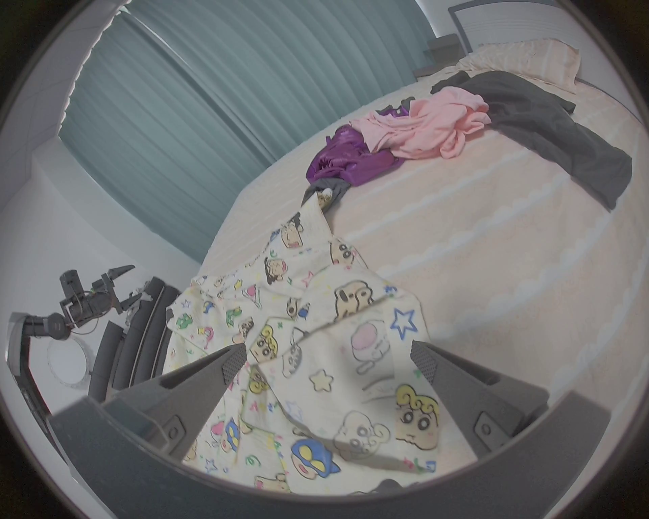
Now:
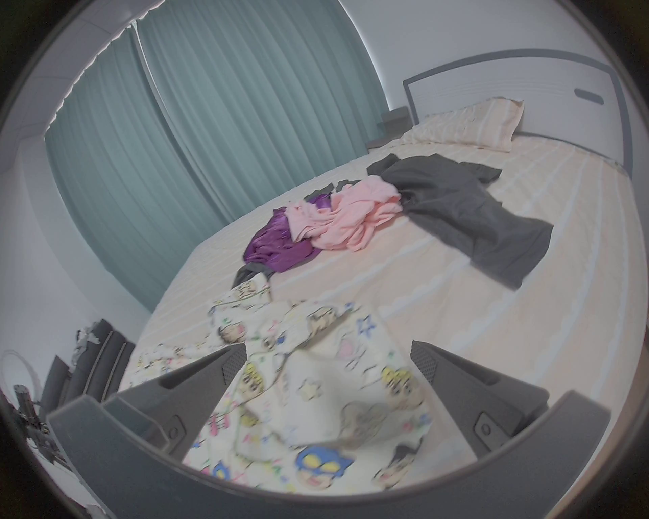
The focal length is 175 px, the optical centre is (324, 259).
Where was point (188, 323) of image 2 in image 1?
[249, 255]
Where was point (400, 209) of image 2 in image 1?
[488, 121]
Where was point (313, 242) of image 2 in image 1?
[395, 152]
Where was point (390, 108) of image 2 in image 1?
[437, 36]
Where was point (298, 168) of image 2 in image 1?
[342, 101]
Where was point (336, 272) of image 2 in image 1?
[433, 177]
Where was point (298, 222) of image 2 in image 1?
[374, 131]
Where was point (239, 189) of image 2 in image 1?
[279, 129]
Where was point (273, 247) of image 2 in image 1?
[348, 157]
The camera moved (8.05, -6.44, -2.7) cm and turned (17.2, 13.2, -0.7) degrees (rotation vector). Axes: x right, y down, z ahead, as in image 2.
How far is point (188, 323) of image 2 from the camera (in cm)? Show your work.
In image 1: (249, 255)
Lens distortion: too large to triangulate
Estimated depth ≈ 36.6 cm
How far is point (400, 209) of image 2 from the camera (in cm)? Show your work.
In image 1: (488, 121)
Lens distortion: too large to triangulate
Estimated depth ≈ 32.2 cm
